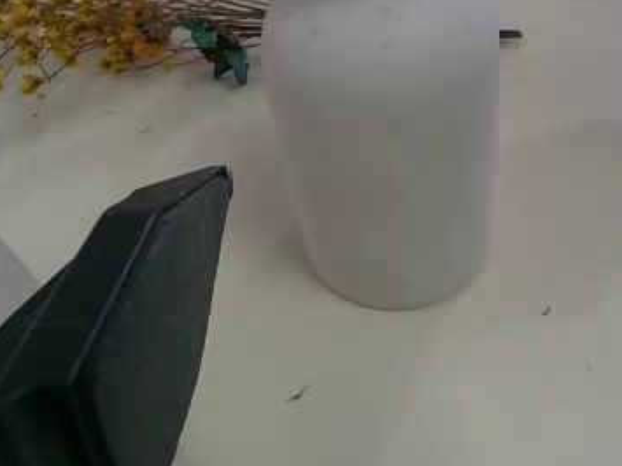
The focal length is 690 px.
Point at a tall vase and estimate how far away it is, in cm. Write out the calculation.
Position in the image: (381, 46)
Edge pixels: (267, 90), (496, 90)
Span in the image = 496 − 267 = 229 px
Actual span ≈ 7.4 cm
Distance = focal length × actual span / span in the image = 690 × 7.4 / 229 = 22.3 cm
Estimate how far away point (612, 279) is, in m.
0.260
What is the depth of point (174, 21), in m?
0.380
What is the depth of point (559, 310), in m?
0.252
